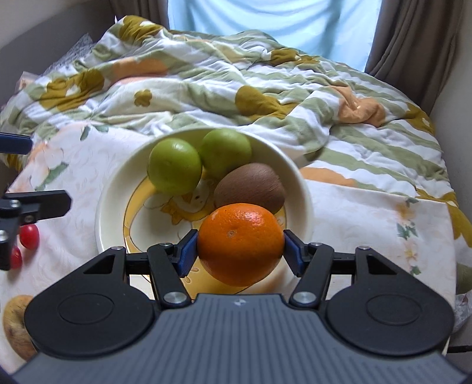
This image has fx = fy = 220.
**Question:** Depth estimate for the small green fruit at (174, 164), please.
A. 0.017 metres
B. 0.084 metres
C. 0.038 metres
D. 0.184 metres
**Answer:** D

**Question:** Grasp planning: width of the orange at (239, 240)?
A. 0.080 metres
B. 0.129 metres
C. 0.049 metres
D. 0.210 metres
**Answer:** C

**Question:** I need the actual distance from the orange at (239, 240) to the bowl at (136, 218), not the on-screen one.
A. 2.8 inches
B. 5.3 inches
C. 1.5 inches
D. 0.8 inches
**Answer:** B

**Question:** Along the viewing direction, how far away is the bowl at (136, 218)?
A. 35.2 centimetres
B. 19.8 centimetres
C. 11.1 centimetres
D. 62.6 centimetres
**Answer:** B

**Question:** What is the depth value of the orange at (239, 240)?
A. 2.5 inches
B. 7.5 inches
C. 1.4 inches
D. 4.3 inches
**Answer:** D

